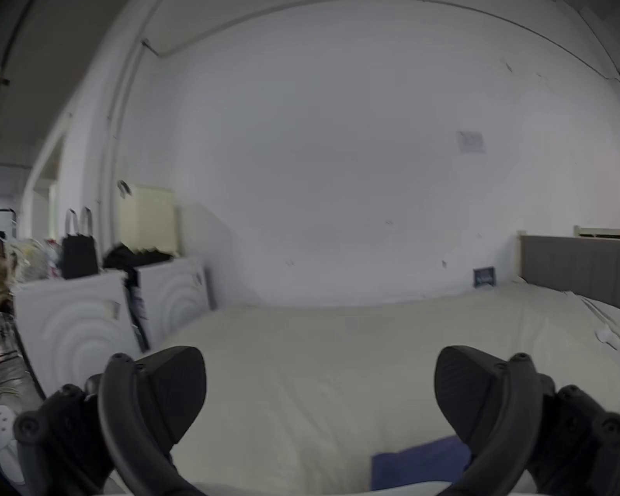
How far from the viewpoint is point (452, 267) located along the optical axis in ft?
3.96

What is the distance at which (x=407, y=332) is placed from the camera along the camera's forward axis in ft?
2.61

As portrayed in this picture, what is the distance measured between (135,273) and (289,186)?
3.398 feet

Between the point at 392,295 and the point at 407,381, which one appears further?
the point at 392,295

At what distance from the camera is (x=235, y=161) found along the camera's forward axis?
1460 millimetres

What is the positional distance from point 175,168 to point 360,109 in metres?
1.54

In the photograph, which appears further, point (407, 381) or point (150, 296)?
point (150, 296)

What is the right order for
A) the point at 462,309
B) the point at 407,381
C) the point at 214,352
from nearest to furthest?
the point at 407,381, the point at 214,352, the point at 462,309

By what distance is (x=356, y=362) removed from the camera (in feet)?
2.12

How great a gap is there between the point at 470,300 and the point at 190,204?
201.1cm

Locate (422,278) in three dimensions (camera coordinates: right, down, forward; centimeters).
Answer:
(70.0, 19.1, 124.7)

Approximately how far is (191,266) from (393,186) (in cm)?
135.9

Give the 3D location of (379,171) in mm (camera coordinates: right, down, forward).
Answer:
(431, -476, 1269)

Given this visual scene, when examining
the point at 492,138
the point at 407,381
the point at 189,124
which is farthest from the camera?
the point at 189,124

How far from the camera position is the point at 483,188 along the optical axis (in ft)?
3.71

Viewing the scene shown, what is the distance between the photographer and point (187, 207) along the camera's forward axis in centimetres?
157.4

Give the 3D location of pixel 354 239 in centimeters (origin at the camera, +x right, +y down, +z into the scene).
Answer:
(26.9, -5.1, 132.4)

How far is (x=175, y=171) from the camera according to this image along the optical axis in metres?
1.59

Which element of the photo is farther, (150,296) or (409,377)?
(150,296)

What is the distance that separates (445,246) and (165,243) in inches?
72.77

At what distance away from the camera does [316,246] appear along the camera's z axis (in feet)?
4.51

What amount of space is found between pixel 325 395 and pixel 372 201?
1.09 metres

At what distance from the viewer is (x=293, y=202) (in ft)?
4.56
